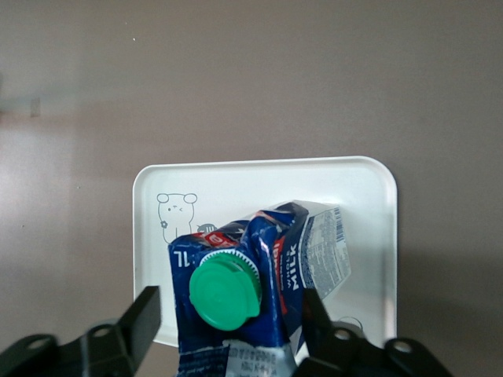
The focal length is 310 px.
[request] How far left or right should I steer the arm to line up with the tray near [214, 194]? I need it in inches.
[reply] left: 1.3
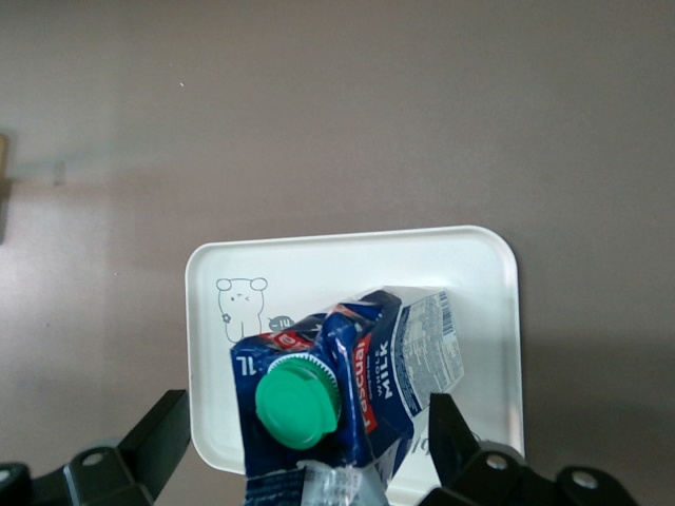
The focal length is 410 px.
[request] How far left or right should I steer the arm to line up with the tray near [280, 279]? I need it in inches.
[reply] left: 1.7
